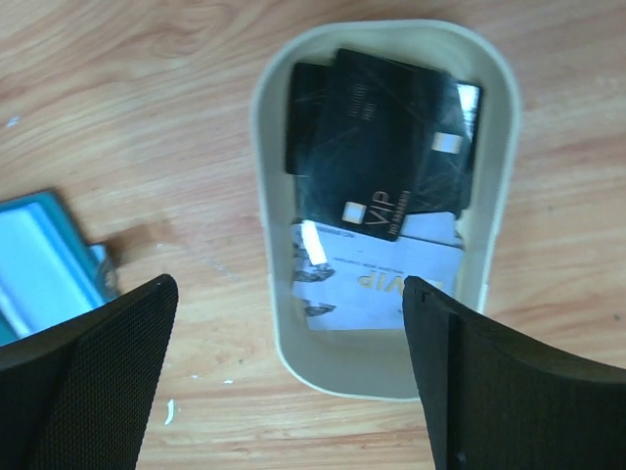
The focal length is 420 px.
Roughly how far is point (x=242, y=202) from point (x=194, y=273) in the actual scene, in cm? 6.4 centimeters
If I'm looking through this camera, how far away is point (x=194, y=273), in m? 0.267 meters
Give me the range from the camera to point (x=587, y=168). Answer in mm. 201 millimeters
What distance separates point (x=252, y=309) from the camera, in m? 0.275 meters
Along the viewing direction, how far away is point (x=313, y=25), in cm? 18.8 centimeters
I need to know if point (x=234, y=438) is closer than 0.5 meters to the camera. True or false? True
